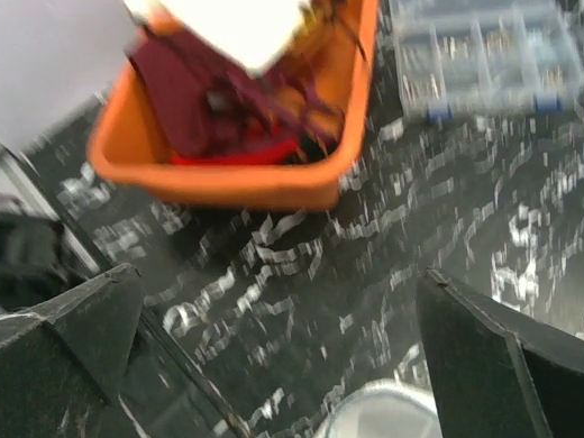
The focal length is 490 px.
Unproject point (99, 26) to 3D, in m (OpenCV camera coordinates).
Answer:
(-0.269, -0.269, 0.682)

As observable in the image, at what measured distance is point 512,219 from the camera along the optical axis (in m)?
0.491

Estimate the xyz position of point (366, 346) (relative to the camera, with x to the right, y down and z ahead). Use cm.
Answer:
(7.0, 12.0, 45.5)

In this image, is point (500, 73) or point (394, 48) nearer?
point (500, 73)

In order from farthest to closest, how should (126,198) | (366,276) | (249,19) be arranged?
(126,198), (366,276), (249,19)

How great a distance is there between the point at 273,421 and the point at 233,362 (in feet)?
0.228

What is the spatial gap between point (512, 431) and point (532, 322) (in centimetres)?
2.3

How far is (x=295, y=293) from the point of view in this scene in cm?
49.7

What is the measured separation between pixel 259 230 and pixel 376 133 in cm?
18.4

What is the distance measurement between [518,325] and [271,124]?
47.5cm

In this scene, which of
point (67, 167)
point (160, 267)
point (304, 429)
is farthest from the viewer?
point (67, 167)

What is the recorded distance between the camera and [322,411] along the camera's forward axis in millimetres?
433

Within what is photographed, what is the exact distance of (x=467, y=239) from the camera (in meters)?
0.489

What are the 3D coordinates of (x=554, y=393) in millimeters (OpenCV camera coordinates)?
(38, 25, 69)

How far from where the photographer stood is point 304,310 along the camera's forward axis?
1.592ft

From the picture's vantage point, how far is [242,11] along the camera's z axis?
28.2 cm

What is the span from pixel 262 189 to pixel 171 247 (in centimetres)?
16.8

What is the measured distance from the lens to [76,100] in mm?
723

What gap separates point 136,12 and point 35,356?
260 millimetres

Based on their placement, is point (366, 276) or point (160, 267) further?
point (160, 267)

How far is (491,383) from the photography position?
0.091 metres

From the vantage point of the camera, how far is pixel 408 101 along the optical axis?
1.842 ft

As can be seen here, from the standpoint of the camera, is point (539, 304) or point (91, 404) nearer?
point (91, 404)
